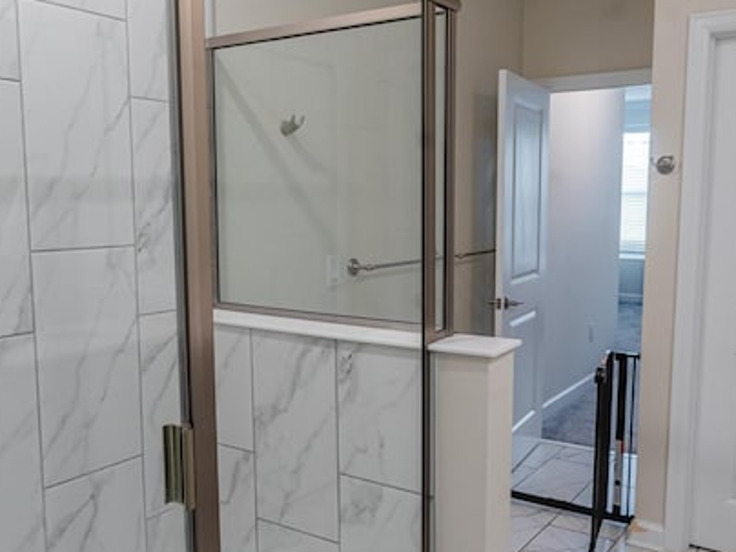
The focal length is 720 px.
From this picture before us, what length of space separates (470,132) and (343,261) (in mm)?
1857

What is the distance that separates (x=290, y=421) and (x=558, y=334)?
3.42 metres

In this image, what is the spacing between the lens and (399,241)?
2.00 metres

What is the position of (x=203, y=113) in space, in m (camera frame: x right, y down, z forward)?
(-0.26, -0.26, 1.17)

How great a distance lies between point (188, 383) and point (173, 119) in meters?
0.43

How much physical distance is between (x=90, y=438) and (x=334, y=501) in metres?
0.62

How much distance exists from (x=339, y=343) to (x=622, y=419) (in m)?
1.70

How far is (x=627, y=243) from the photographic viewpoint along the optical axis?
8168mm

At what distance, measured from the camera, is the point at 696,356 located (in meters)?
2.74

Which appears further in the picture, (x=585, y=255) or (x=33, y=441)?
(x=585, y=255)

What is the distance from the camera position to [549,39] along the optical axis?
402 centimetres

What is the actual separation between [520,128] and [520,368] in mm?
1254

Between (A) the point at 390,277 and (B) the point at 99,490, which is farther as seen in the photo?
(A) the point at 390,277

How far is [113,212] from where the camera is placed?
1.49 meters

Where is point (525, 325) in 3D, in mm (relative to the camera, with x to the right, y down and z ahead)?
(853, 266, 3824)

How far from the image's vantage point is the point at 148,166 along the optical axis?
1349 millimetres

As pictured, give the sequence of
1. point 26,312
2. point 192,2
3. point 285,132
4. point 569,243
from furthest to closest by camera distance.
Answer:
point 569,243 > point 285,132 > point 26,312 > point 192,2

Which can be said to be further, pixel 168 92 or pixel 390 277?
pixel 390 277

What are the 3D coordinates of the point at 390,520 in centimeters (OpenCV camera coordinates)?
(6, 64, 188)

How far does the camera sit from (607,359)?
2877 mm

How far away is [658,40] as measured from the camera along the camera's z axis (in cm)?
272

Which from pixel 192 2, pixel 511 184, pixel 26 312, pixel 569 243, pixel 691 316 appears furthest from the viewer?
pixel 569 243

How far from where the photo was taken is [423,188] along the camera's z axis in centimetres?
190
